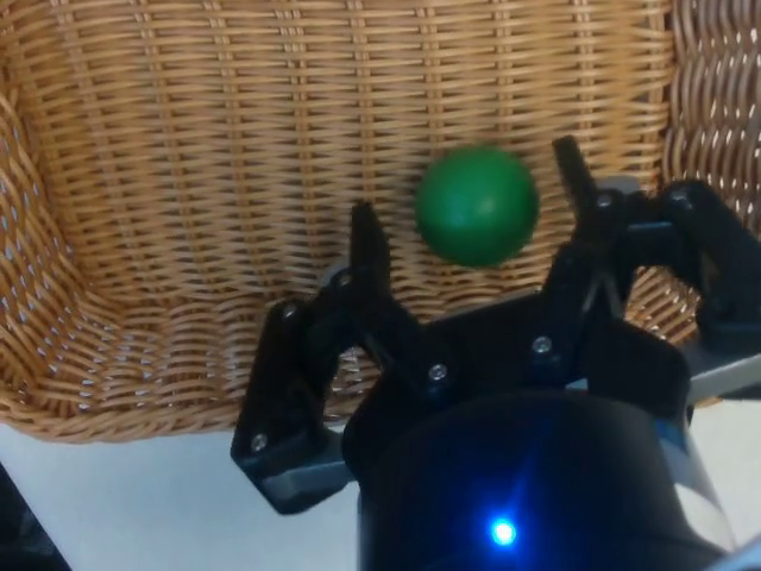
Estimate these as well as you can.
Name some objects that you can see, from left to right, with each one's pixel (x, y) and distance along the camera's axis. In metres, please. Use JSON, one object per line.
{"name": "brown wicker basket", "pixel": [171, 171], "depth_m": 0.278}
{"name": "green ball", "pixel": [477, 207], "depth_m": 0.240}

